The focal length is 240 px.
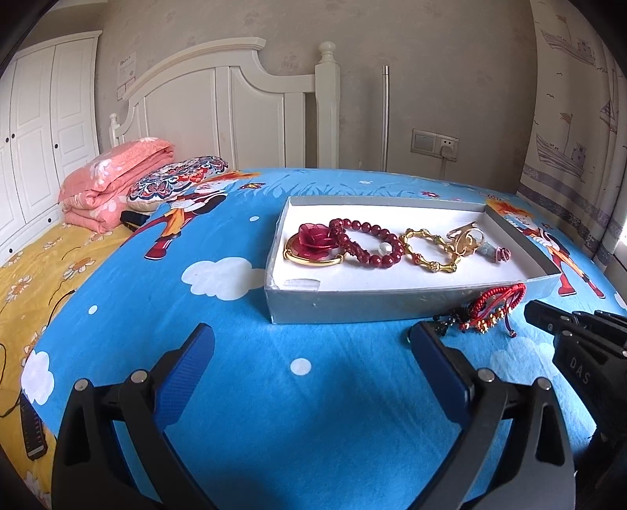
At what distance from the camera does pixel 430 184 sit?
462 mm

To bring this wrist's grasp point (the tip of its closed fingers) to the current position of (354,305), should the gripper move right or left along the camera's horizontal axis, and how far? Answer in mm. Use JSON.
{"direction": "right", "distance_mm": 27}

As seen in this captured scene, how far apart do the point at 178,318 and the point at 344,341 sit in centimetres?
13.0

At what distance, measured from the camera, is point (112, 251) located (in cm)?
57.9

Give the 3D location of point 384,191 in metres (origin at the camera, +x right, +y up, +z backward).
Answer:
(0.128, 0.119, -0.406)

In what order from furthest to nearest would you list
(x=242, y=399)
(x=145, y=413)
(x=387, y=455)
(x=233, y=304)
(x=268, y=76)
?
(x=268, y=76)
(x=233, y=304)
(x=242, y=399)
(x=387, y=455)
(x=145, y=413)

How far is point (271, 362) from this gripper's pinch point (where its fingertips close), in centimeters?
4.2

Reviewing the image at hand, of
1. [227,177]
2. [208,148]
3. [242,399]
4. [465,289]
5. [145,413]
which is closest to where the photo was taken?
[145,413]

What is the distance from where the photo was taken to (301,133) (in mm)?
806

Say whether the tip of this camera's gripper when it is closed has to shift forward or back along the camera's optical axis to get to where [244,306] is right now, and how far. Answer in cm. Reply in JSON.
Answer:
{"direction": "forward", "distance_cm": 5.1}

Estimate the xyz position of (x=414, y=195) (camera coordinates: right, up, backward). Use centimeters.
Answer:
(18.1, 11.1, -39.4)

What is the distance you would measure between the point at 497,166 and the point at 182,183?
1068 millimetres

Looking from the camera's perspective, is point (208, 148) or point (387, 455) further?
point (208, 148)

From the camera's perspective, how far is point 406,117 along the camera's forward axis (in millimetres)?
698

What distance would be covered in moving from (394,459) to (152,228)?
15.21 inches

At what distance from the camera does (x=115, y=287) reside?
0.20m

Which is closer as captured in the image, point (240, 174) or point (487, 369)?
point (487, 369)

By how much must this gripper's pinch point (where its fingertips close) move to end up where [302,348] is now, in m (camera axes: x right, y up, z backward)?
(-0.007, -0.024, -0.020)

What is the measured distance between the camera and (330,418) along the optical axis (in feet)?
0.36

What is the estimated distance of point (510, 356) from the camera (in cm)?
12.6

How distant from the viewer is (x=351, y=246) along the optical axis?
21.3cm

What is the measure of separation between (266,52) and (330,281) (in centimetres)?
98.7

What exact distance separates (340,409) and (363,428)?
0.02m

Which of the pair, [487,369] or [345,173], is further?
[345,173]

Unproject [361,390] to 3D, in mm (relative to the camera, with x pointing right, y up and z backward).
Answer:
(29, -77, -124)

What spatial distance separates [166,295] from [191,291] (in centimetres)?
2.6

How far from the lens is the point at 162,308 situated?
17.6 centimetres
